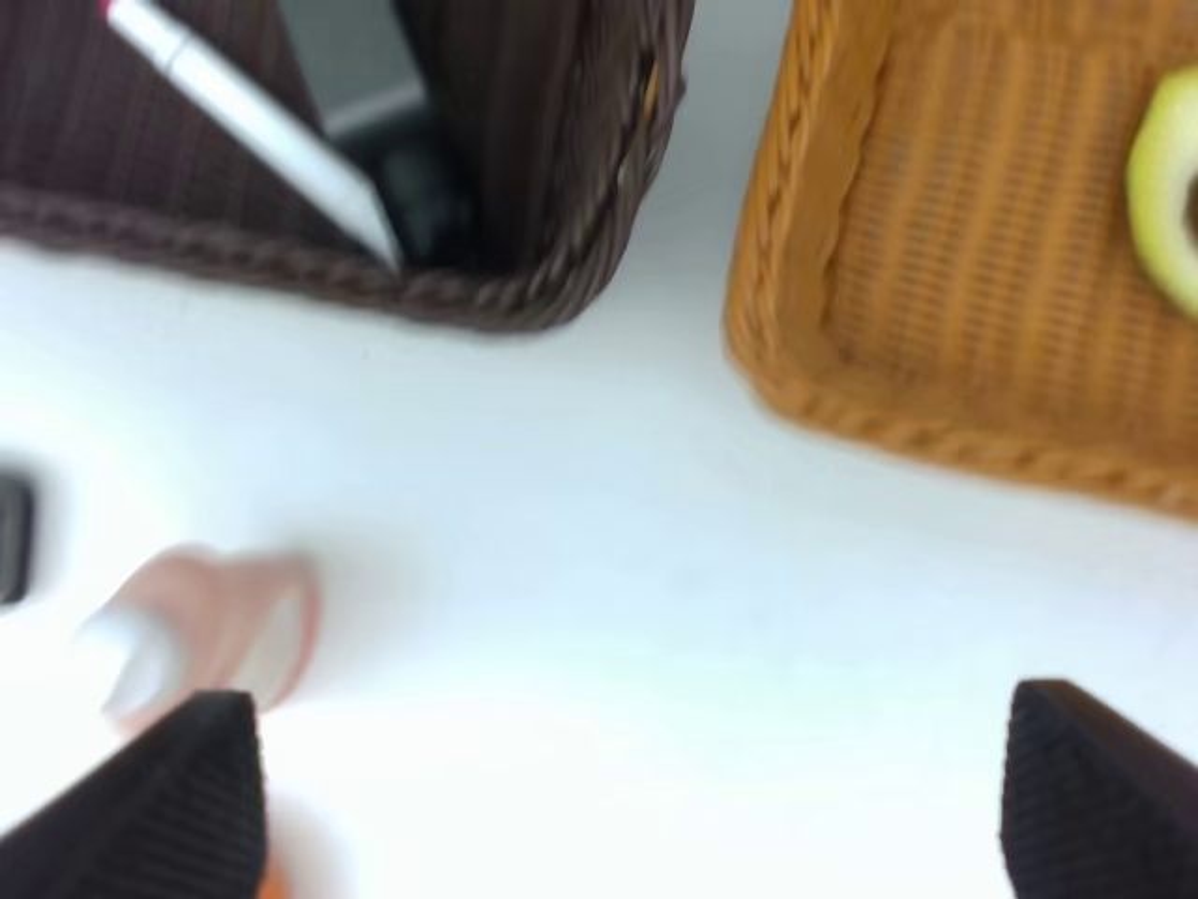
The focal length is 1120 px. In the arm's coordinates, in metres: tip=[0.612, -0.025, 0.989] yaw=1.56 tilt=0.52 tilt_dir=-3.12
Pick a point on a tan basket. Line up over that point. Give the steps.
Tan basket: at (942, 300)
Going straight down, the gripper lands at: (621, 645)
Error right in the image ≈ 0.107 m
Error up in the image ≈ 0.114 m
Image right, in the arm's axes = (cos(yaw), sin(yaw)) = (cos(1.56), sin(1.56)) = (0.011, 1.000)
Image up, in the arm's axes = (-sin(yaw), cos(yaw)) = (-1.000, 0.011)
Move = error right × image right + error up × image up = 0.107 × (0.011, 1.000) + 0.114 × (-1.000, 0.011) = (-0.113, 0.108) m
New position = tip + move = (0.612, -0.025) + (-0.113, 0.108) = (0.499, 0.083) m
Length of the move = √((-0.113)² + 0.108²) = 0.156 m
Lined up to begin with (within 0.02 m)? 0.156 ≥ 0.02, so no
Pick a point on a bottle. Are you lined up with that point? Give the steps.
Bottle: at (201, 618)
Going straight down, the gripper lands at: (621, 645)
Error right in the image ≈ -0.110 m
Error up in the image ≈ 0.011 m
Image right, in the arm's axes = (cos(yaw), sin(yaw)) = (cos(1.56), sin(1.56)) = (0.011, 1.000)
Image up, in the arm's axes = (-sin(yaw), cos(yaw)) = (-1.000, 0.011)
Move = error right × image right + error up × image up = -0.110 × (0.011, 1.000) + 0.011 × (-1.000, 0.011) = (-0.012, -0.110) m
New position = tip + move = (0.612, -0.025) + (-0.012, -0.110) = (0.600, -0.135) m
Length of the move = √((-0.012)² + (-0.110)²) = 0.111 m
Lined up (within 0.02 m)? 0.111 ≥ 0.02, so no
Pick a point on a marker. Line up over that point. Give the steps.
Marker: at (255, 120)
Going straight down, the gripper lands at: (621, 645)
Error right in the image ≈ -0.123 m
Error up in the image ≈ 0.176 m
Image right, in the arm's axes = (cos(yaw), sin(yaw)) = (cos(1.56), sin(1.56)) = (0.011, 1.000)
Image up, in the arm's axes = (-sin(yaw), cos(yaw)) = (-1.000, 0.011)
Move = error right × image right + error up × image up = -0.123 × (0.011, 1.000) + 0.176 × (-1.000, 0.011) = (-0.177, -0.121) m
New position = tip + move = (0.612, -0.025) + (-0.177, -0.121) = (0.435, -0.146) m
Length of the move = √((-0.177)² + (-0.121)²) = 0.214 m
Lined up to begin with (within 0.02 m)? 0.214 ≥ 0.02, so no
